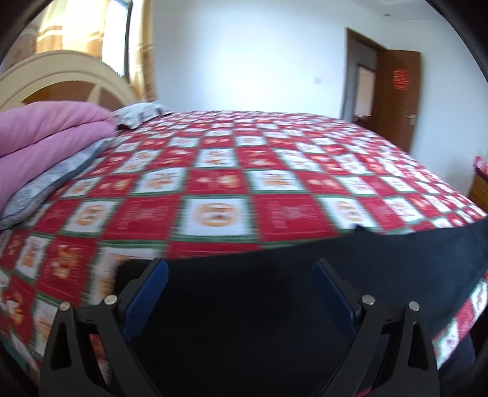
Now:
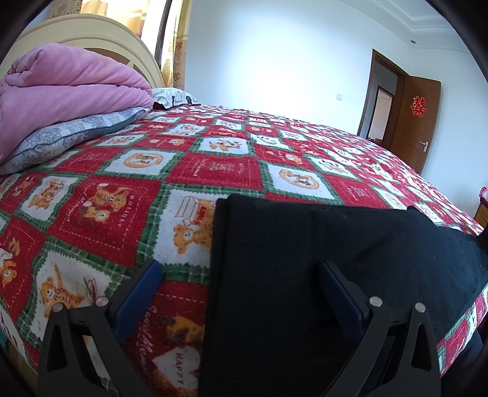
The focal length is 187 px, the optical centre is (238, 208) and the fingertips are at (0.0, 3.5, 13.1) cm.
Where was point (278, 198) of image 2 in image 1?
[177, 248]
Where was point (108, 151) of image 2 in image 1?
[69, 205]
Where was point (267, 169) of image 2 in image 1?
[184, 209]
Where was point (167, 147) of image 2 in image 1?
[111, 194]
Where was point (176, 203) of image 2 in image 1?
[103, 260]
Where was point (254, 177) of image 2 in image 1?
[165, 223]
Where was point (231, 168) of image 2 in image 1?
[152, 214]
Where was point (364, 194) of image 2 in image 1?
[300, 215]
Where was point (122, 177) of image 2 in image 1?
[73, 237]
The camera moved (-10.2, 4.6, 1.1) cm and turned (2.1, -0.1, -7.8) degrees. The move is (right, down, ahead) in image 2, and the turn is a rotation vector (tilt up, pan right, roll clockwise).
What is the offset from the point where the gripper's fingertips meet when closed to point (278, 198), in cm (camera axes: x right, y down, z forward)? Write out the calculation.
Match in image 1: (177, 248)
Lens distortion: small
Corrected for the turn = (177, 248) rotated by (-2.1, 0.1, 7.8) degrees = (172, 246)
Disparity in x = 172 − 278 = -106 px
Pixels from centre = 172 − 238 = -66 px
Depth = (focal length × move right − pixels from centre × move ahead) / disparity = (187 × (-10.2) − (-66) × 1.1) / (-106) = (-1907.4 − (-72.6)) / (-106) = -1834.8 / (-106) = 17.3 cm
Right of the camera = (x − centre x) × depth / focal length = (278 − 238) × 17.3 / 187 = 3.7 cm
Down from the camera = (y − centre y) × depth / focal length = (198 − 208) × 17.3 / 187 = -0.9 cm
Offset = (right, down, depth) − fingertips = (3.7, -0.9, 17.3) − (0.0, 3.5, 13.1) = (3.7, -4.4, 4.2) cm
If I closed now, would that point be between the fingertips? no
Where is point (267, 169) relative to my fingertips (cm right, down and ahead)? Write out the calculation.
Match in image 1: (184, 209)
Lens distortion: small
Corrected for the turn = (184, 209) rotated by (-2.1, 0.1, 7.8) degrees = (184, 209)
Disparity in x = 184 − 267 = -83 px
Pixels from centre = 184 − 238 = -54 px
Depth = (focal length × move right − pixels from centre × move ahead) / disparity = (187 × (-10.2) − (-54) × 1.1) / (-83) = (-1907.4 − (-59.4)) / (-83) = -1848 / (-83) = 22.3 cm
Right of the camera = (x − centre x) × depth / focal length = (267 − 238) × 22.3 / 187 = 3.5 cm
Down from the camera = (y − centre y) × depth / focal length = (169 − 208) × 22.3 / 187 = -4.7 cm
Offset = (right, down, depth) − fingertips = (3.5, -4.7, 22.3) − (0.0, 3.5, 13.1) = (3.5, -8.2, 9.2) cm
If I closed now, would that point be between the fingertips? no
